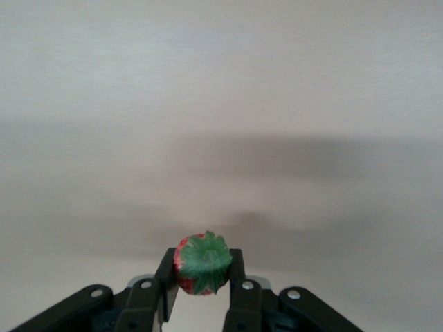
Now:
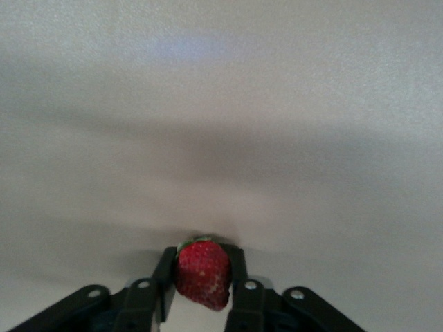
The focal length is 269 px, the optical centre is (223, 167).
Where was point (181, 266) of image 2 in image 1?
moved
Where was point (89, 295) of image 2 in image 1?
on the gripper
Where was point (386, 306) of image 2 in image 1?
out of view
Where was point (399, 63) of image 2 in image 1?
out of view
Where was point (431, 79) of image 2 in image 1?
out of view
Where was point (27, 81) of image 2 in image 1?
[430, 144]
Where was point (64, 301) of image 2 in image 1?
on the gripper
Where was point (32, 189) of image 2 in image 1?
[418, 212]
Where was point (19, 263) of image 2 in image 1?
[398, 264]
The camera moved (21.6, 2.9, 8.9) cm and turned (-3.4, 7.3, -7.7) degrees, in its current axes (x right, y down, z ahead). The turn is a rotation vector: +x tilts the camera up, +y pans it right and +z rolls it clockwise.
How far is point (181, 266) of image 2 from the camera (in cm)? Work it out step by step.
Same point in image 1: it moved, so can't triangulate
Depth by eye ~ 13.4 cm
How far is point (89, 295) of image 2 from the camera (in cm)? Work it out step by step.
Same point in image 1: it moves with the camera, so can't triangulate
Depth by eye ~ 10.7 cm
